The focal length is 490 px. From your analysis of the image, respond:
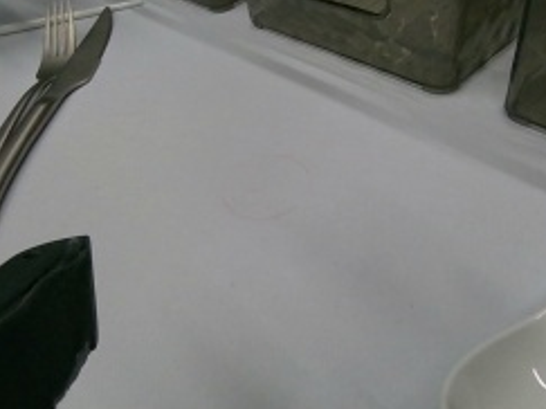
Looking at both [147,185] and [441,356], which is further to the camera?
[147,185]

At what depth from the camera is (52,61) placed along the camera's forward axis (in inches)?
12.83

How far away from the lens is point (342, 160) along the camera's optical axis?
0.217 m

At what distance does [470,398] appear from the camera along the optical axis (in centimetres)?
13.8

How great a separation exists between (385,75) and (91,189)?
0.158 metres

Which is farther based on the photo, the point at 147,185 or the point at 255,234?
the point at 147,185

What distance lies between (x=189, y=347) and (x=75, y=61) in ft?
0.765

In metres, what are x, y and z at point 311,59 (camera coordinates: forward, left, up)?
(0.277, -0.022, 0.082)

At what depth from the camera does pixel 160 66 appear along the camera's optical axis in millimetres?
303

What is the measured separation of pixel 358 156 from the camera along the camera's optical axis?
8.52 inches

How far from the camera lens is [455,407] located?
136mm

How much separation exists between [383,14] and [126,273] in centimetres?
16.6

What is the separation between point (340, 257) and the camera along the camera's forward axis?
7.12 inches

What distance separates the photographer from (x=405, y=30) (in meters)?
0.230

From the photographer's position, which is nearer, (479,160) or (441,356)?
(441,356)

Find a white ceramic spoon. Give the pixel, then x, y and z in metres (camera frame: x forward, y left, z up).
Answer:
(533, 407), at (0.133, -0.073, -0.057)

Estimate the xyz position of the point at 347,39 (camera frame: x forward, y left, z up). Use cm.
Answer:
(26.0, -3.9, 8.7)

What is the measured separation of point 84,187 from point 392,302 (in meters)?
0.155
